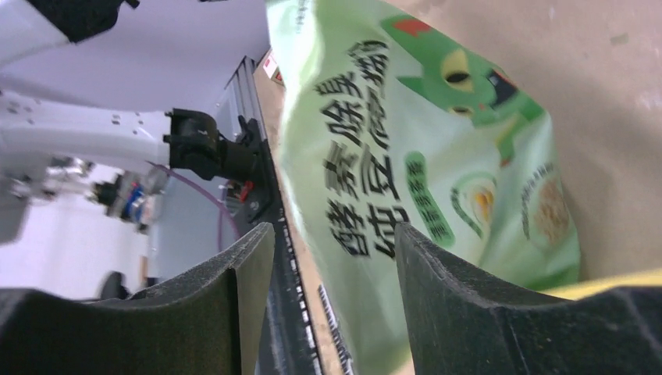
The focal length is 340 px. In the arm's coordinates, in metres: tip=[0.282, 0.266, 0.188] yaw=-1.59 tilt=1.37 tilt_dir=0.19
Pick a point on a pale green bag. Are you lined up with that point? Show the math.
Pale green bag: pixel (417, 138)
Going straight down, the gripper lands at: (333, 227)
Offset right in the image ≈ 0.018 m
Offset up in the image ≈ 0.055 m
Image right, in the arm's axes = (cos(yaw), sin(yaw)) = (cos(-1.59), sin(-1.59)) = (-0.019, -1.000)
Image up, in the arm's axes = (-sin(yaw), cos(yaw)) = (1.000, -0.019)
Move = offset right × image right + offset up × image up = 0.018 × (-0.019, -1.000) + 0.055 × (1.000, -0.019) = (0.055, -0.019) m
Target = tip + move = (0.282, 0.266) + (0.055, -0.019) = (0.337, 0.247) m
Length of the move = √(0.055² + (-0.019)²) = 0.058 m
Lined up (within 0.02 m)? 0.058 ≥ 0.02, so no
